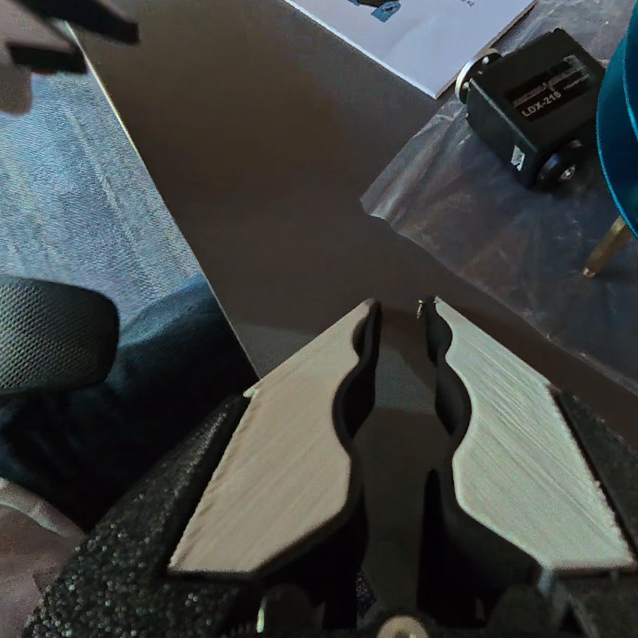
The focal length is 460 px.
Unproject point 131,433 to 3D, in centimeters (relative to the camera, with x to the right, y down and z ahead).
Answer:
(-11.6, 7.8, 32.8)

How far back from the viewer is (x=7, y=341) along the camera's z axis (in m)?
0.30

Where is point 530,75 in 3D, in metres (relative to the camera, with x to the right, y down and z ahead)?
(0.073, -0.082, 0.150)

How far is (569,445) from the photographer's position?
73 millimetres

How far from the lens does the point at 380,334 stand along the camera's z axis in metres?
0.15

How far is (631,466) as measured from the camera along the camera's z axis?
67mm

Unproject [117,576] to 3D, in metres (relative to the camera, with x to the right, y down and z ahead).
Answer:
(-0.026, 0.035, 0.067)

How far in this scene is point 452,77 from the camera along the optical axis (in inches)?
7.14

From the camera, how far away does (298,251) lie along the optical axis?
0.17 m

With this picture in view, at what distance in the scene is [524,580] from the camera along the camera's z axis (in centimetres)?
5.7

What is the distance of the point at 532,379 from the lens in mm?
90

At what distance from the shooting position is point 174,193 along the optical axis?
193 millimetres
